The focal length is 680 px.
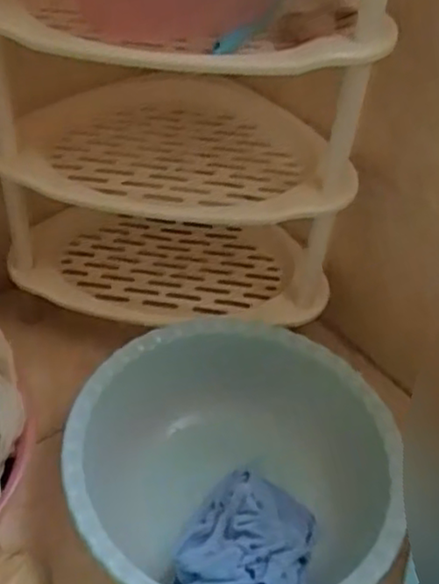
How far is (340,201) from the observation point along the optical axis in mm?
810

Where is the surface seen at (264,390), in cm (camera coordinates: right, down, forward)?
(5.6, 12.5, 87.4)

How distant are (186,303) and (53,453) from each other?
27.4 centimetres

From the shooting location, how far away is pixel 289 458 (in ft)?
2.874

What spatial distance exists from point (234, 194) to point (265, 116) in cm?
17.1

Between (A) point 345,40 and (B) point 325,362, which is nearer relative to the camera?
(A) point 345,40

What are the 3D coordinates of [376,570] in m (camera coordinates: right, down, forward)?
(0.150, 0.268, 0.685)

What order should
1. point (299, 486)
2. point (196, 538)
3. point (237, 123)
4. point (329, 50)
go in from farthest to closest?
1. point (237, 123)
2. point (299, 486)
3. point (196, 538)
4. point (329, 50)

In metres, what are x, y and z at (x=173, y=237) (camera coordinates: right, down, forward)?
(-0.073, -0.087, 1.072)

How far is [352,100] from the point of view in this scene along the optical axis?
0.755 metres

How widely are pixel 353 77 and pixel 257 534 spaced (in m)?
0.500

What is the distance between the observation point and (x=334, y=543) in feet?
2.630

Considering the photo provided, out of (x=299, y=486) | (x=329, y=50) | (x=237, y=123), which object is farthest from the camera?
(x=237, y=123)

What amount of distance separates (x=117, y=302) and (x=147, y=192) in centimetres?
19.5

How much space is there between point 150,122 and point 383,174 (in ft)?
1.106

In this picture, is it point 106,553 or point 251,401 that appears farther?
point 251,401

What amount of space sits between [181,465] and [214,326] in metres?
0.183

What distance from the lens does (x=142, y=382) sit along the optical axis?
85.5cm

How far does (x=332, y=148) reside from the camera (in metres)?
0.817

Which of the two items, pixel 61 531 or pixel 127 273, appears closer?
pixel 61 531

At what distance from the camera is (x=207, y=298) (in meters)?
0.995

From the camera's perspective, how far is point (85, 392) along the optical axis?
785 mm

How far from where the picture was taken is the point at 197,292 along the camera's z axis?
39.31 inches
